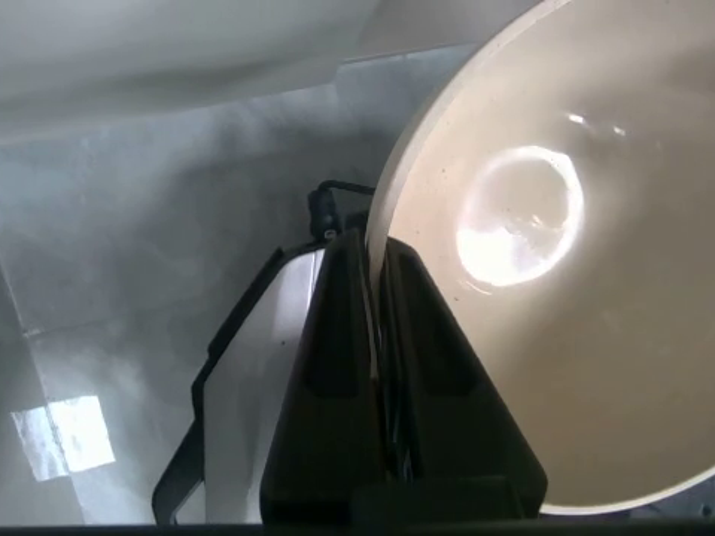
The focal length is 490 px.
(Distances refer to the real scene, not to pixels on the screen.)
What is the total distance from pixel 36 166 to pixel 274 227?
0.302 meters

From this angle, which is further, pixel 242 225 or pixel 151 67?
pixel 242 225

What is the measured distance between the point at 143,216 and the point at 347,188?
0.309 meters

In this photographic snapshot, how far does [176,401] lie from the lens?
0.663 meters

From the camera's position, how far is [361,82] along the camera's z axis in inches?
24.99

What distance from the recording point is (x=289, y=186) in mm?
641

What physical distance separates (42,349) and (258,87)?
44.9 cm

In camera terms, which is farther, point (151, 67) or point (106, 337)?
point (106, 337)

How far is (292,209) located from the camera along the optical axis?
0.648 metres

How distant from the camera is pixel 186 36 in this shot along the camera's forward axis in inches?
11.58

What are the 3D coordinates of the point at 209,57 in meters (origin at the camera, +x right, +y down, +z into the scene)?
(-0.108, -0.153, 0.348)

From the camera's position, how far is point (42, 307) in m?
0.608

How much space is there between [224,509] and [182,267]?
0.313 m

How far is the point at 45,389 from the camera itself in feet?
2.059

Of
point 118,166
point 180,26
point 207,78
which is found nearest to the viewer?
point 180,26

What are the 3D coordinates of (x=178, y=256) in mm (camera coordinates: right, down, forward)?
(-238, -15, 630)

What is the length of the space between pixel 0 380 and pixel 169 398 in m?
0.202

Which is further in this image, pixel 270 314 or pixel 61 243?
pixel 61 243

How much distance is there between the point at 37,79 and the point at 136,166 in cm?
30.0

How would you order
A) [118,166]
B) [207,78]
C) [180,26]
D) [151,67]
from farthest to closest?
[118,166], [207,78], [151,67], [180,26]

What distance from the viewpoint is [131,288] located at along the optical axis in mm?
625

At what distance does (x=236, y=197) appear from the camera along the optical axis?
63.1 centimetres

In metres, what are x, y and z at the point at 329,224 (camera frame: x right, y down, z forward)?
(-0.027, -0.041, 0.455)
